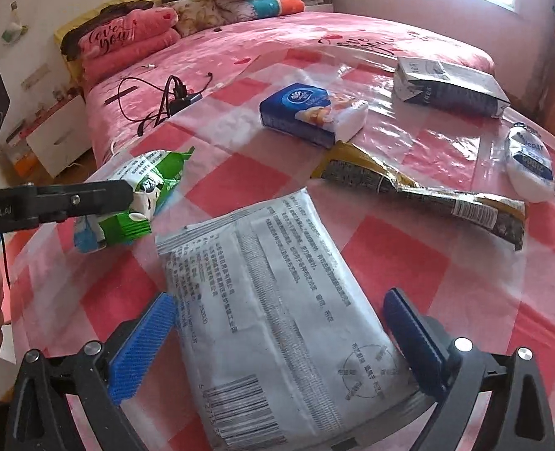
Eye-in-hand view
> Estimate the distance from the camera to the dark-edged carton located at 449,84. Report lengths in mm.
Estimated at 178 mm.
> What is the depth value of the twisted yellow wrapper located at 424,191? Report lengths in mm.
Depth: 130 mm.
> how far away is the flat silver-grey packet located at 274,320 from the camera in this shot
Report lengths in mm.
Around 96 mm.
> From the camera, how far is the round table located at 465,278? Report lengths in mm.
About 109 mm from the camera.
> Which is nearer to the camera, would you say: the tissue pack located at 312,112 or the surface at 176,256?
It's the surface at 176,256.
